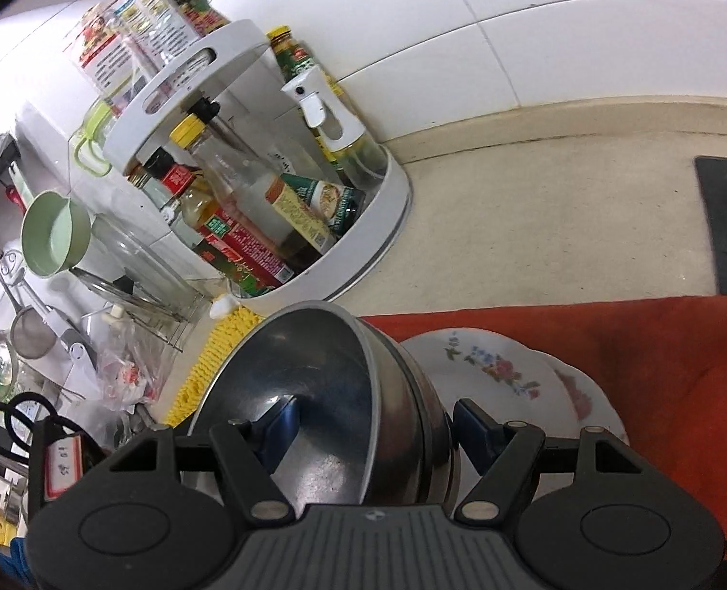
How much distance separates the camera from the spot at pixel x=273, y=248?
around 41.2 cm
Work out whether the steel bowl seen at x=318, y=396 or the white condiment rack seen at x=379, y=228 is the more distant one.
the white condiment rack
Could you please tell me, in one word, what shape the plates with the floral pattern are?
Round
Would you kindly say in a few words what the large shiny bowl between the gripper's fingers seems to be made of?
Metal, probably stainless steel
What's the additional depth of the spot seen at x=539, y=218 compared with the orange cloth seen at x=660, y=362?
around 14.5 cm
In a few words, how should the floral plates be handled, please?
Gently, to avoid chipping them
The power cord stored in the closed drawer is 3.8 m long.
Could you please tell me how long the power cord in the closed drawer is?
The power cord in the closed drawer is 3.8 m long.
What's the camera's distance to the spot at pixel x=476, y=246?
around 34.6 cm
